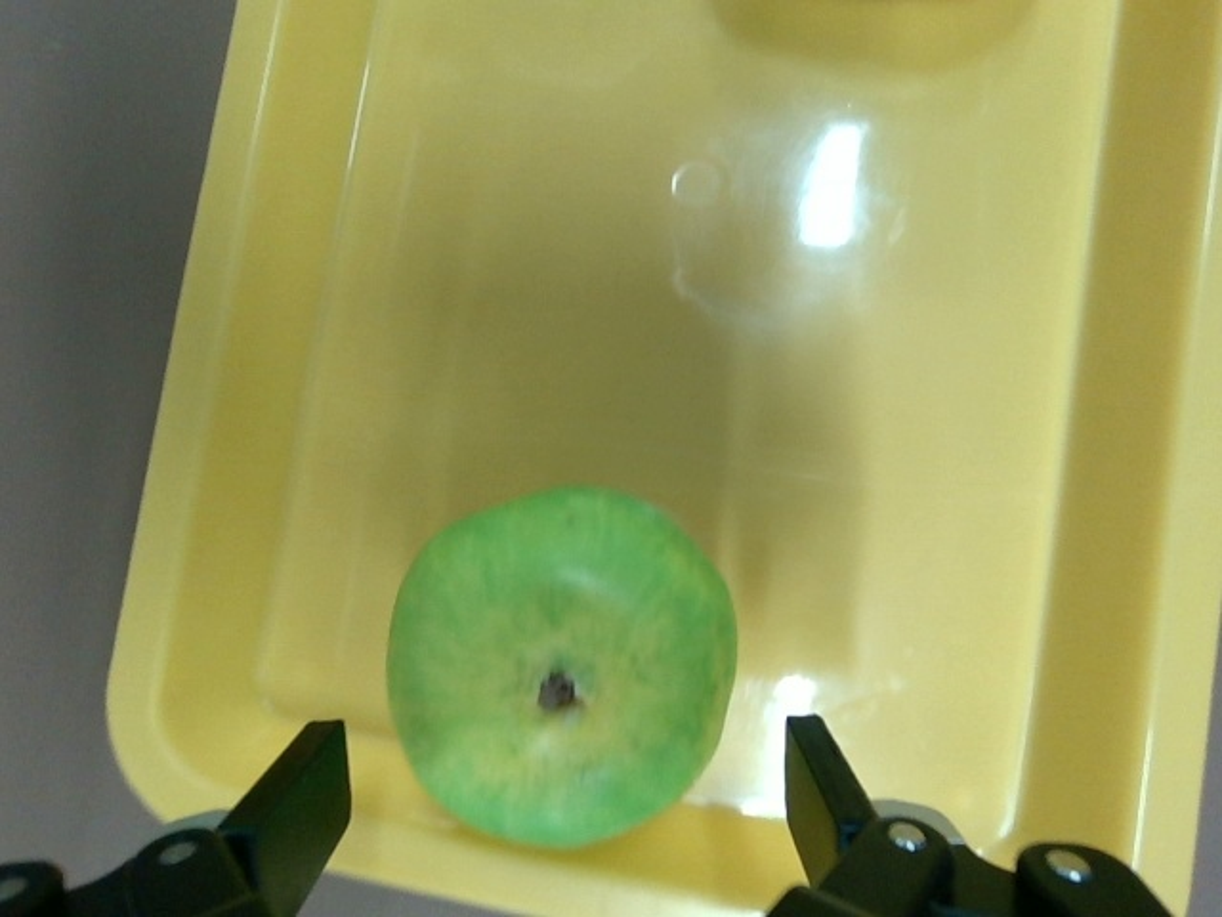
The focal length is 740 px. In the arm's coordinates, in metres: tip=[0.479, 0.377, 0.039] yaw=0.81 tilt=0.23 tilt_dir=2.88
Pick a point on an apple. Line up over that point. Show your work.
Apple: pixel (562, 654)
Going straight down, the gripper lands at: (566, 730)
Error right in the picture ≈ 0.004 m
Error up in the picture ≈ 0.022 m
Picture right, in the arm's axes = (cos(yaw), sin(yaw)) = (cos(0.81), sin(0.81)) = (0.689, 0.724)
Picture up, in the arm's axes = (-sin(yaw), cos(yaw)) = (-0.724, 0.689)
Move = error right × picture right + error up × picture up = 0.004 × (0.689, 0.724) + 0.022 × (-0.724, 0.689) = (-0.013, 0.018) m
Target = tip + move = (0.479, 0.377) + (-0.013, 0.018) = (0.466, 0.395) m
Distance to move = √((-0.013)² + 0.018²) = 0.022 m
Lined up before moving (within 0.02 m)? 0.022 ≥ 0.02, so no
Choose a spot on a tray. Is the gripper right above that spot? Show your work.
Tray: pixel (837, 277)
Going straight down, the gripper lands at: (566, 730)
Error right in the picture ≈ 0.071 m
Error up in the picture ≈ 0.114 m
Picture right, in the arm's axes = (cos(yaw), sin(yaw)) = (cos(0.81), sin(0.81)) = (0.689, 0.724)
Picture up, in the arm's axes = (-sin(yaw), cos(yaw)) = (-0.724, 0.689)
Move = error right × picture right + error up × picture up = 0.071 × (0.689, 0.724) + 0.114 × (-0.724, 0.689) = (-0.034, 0.130) m
Target = tip + move = (0.479, 0.377) + (-0.034, 0.130) = (0.445, 0.507) m
Distance to move = √((-0.034)² + 0.130²) = 0.134 m
Lined up (within 0.02 m)? 0.134 ≥ 0.02, so no
